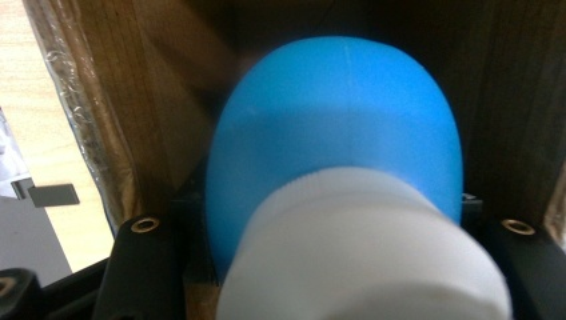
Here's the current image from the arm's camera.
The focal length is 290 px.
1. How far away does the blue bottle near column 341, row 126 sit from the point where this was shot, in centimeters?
7 centimeters
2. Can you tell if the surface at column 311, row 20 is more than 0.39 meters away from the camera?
Nope
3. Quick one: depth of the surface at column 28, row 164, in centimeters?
27 centimeters
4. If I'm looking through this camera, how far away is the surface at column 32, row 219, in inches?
34 inches
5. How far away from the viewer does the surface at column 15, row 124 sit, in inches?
10 inches
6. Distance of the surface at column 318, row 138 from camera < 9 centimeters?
Yep
